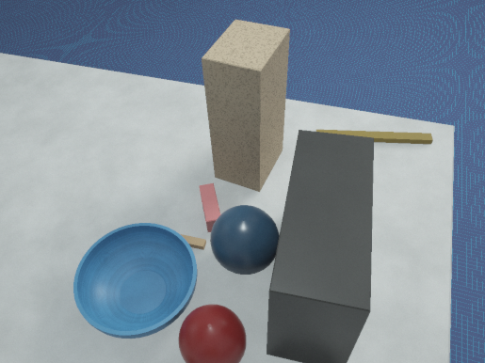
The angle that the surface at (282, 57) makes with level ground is 90°.
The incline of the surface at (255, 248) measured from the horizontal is 51°.
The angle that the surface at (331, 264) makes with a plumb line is 90°.
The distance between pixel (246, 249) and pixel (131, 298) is 0.13m.
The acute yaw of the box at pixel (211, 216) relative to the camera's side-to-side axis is 78°.
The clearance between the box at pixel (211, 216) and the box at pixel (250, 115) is 0.02m.
